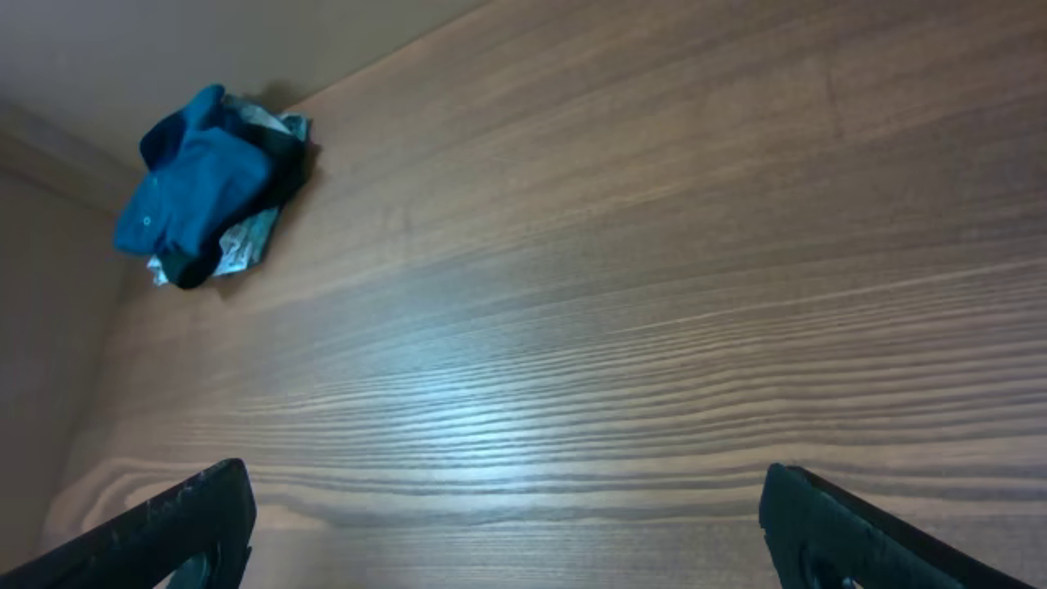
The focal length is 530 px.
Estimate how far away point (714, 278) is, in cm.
42.3
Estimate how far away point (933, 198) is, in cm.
36.8
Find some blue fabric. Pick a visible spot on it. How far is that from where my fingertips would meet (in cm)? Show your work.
Where the fingertips would meet: at (517, 488), depth ≈ 9.5 cm
Blue fabric: at (208, 172), depth ≈ 71.3 cm
Forward = object depth − fingertip depth = 71.3 − 9.5 = 61.8 cm
Right of the fingertips ≈ -42.0 cm
Down from the fingertips ≈ -19.8 cm
Distance = √(forward² + right² + down²) = √(61.8² + (-42.0)² + (-19.8)²) = 77.3 cm
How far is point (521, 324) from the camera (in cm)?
49.6
